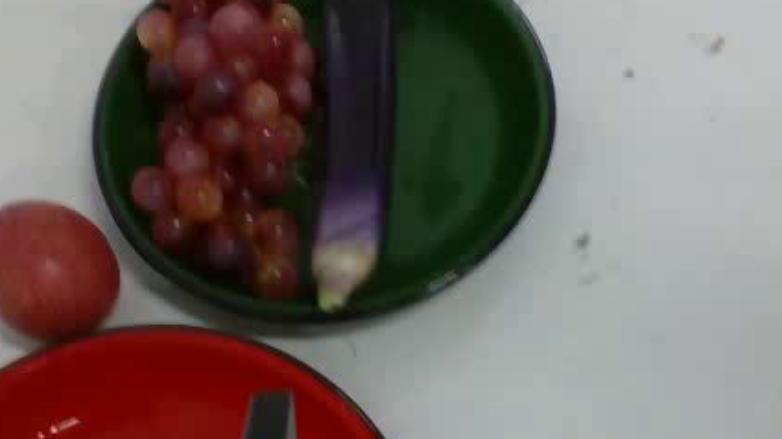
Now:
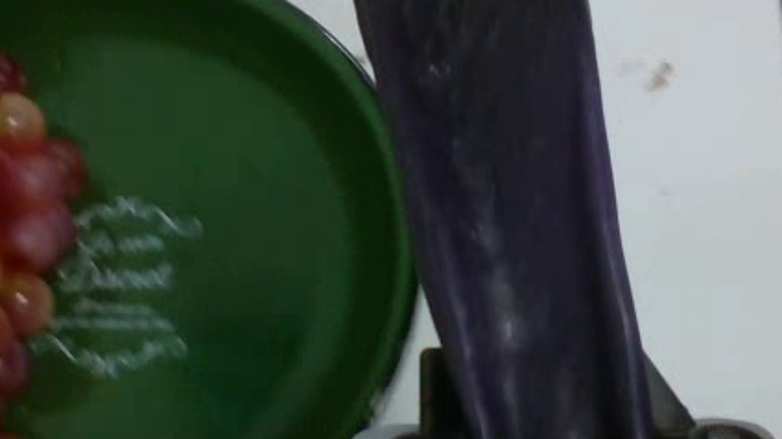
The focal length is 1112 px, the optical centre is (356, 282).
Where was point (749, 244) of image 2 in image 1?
[769, 160]
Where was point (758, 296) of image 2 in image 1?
[770, 192]
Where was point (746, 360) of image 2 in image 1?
[756, 229]
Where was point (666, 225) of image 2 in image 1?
[713, 142]
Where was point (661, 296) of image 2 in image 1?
[704, 183]
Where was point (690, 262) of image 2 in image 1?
[727, 166]
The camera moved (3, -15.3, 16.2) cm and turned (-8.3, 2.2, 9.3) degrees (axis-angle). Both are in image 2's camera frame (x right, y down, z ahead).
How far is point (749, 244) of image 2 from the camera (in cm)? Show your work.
Same point in image 1: (769, 160)
Lens distortion: small
With the camera's turn undone = (769, 160) rotated by (8.3, -2.2, -9.3) degrees = (695, -67)
Shift in y = -67 − 244 = -311 px
Pixels from centre = -67 − 282 = -349 px
Depth = (focal length × move down − pixels from centre × move ahead) ÷ shift = (1112 × (-15.3) − (-349) × 16.2) ÷ (-311) = (-17013.6 − (-5653.8)) ÷ (-311) = -11359.8 ÷ (-311) = 36.5 cm
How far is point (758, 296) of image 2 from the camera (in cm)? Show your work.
Same point in image 1: (770, 192)
Lens distortion: small
With the camera's turn undone = (770, 192) rotated by (8.3, -2.2, -9.3) degrees = (699, -34)
Shift in y = -34 − 296 = -330 px
Pixels from centre = -34 − 282 = -316 px
Depth = (focal length × move down − pixels from centre × move ahead) ÷ shift = (1112 × (-15.3) − (-316) × 16.2) ÷ (-330) = (-17013.6 − (-5119.2)) ÷ (-330) = -11894.4 ÷ (-330) = 36.0 cm
